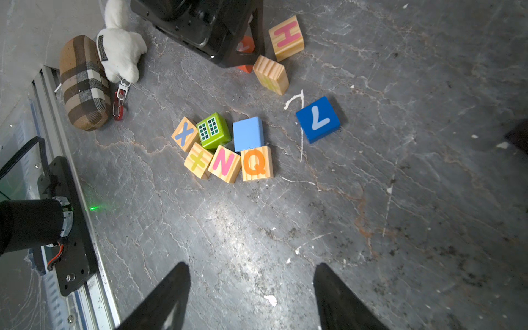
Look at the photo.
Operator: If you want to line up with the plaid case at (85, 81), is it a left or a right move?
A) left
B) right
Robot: A)
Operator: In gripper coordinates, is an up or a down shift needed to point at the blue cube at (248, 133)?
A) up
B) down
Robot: A)
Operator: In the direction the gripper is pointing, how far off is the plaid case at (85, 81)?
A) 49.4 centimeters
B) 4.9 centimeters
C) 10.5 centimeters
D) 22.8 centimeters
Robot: D)
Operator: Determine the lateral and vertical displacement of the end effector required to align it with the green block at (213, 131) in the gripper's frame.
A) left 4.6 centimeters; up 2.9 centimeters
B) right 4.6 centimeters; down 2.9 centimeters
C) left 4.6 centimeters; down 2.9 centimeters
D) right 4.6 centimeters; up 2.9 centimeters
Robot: A)
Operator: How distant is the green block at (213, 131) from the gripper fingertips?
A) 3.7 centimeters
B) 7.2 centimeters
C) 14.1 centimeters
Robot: C)
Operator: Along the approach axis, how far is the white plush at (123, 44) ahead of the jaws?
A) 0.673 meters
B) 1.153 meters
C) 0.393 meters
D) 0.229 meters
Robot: D)
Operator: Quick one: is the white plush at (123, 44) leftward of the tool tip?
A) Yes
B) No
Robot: A)
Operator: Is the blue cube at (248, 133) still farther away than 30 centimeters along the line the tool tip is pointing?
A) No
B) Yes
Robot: A)
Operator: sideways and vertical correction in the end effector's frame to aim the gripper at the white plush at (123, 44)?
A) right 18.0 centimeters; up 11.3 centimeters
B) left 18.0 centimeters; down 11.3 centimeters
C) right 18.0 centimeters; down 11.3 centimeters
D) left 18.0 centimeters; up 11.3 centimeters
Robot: D)
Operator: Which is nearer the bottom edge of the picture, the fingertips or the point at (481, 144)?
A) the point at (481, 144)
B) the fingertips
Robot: B)
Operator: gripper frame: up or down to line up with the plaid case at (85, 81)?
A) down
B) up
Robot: B)
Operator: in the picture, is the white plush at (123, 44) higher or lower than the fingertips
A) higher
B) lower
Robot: A)
